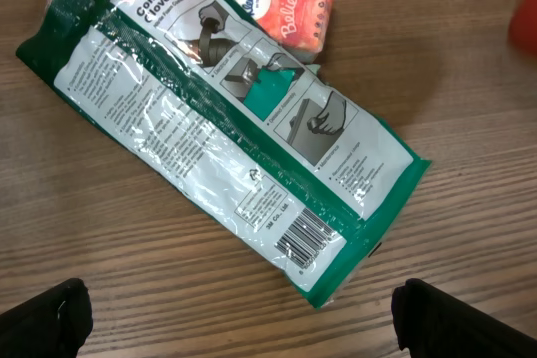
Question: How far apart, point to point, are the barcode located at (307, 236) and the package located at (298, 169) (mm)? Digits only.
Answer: 49

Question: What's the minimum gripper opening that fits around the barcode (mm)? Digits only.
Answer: 36

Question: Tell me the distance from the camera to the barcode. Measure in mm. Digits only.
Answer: 231

